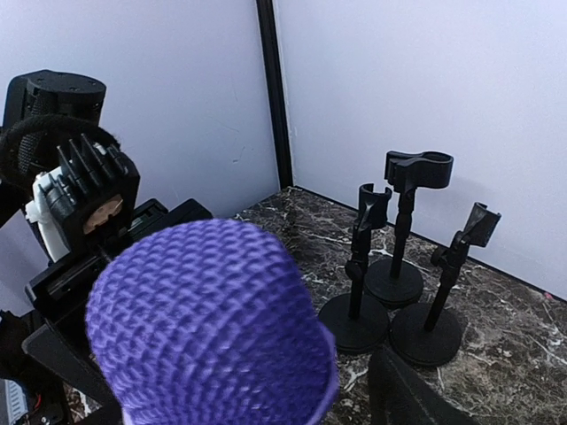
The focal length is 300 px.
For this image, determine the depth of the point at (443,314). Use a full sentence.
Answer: The point at (443,314) is at a depth of 40.1 centimetres.
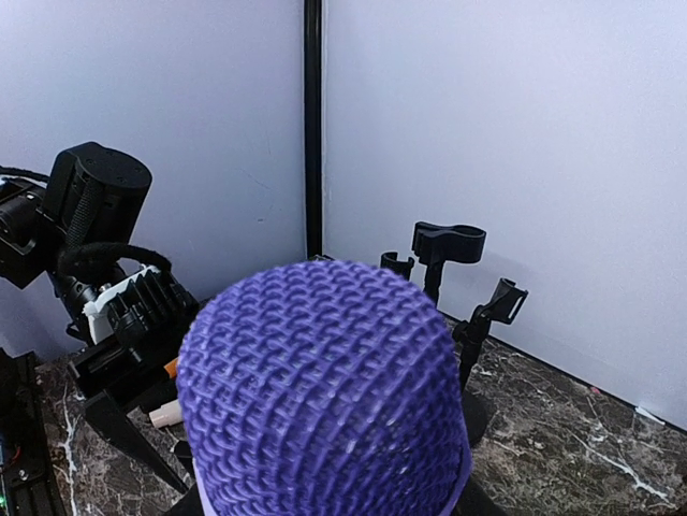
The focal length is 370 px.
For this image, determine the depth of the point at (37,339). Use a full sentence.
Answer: The point at (37,339) is at a depth of 54.3 centimetres.
